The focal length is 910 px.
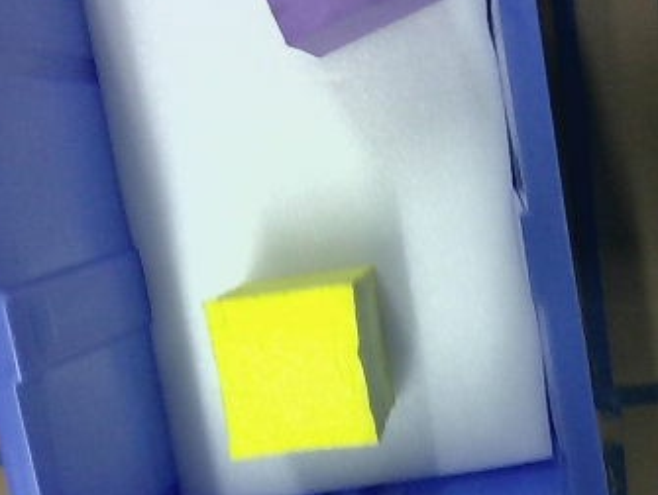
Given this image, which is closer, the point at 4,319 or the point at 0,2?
the point at 4,319

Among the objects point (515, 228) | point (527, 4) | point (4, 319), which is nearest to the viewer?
point (527, 4)

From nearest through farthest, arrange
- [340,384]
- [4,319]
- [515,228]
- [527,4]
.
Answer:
[527,4] < [4,319] < [340,384] < [515,228]

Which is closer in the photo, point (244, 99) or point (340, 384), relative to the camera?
point (340, 384)

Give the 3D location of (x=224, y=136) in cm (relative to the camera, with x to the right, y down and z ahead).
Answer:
(-4.5, -4.8, 40.8)

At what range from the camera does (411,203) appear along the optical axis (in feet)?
1.297

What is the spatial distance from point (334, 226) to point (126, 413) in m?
0.116

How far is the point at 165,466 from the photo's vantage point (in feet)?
1.343

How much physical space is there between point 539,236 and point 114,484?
194mm

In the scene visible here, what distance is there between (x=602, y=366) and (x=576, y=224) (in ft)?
0.226

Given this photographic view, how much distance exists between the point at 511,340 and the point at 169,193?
16.4cm

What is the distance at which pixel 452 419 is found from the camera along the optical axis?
400 mm

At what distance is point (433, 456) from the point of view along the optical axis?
40.3 centimetres

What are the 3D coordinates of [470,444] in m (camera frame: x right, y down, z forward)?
(0.063, 0.088, 0.399)

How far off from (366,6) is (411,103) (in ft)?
0.228

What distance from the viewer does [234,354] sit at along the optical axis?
354 millimetres

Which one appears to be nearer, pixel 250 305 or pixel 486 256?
pixel 250 305

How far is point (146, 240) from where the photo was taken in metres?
0.419

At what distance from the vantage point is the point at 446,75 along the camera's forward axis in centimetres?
38.7

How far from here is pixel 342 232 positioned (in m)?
0.403

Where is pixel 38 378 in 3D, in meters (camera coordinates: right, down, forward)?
(-0.100, 0.046, 0.331)

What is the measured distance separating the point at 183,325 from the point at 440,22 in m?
0.175

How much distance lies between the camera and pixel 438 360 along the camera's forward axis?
1.309 ft
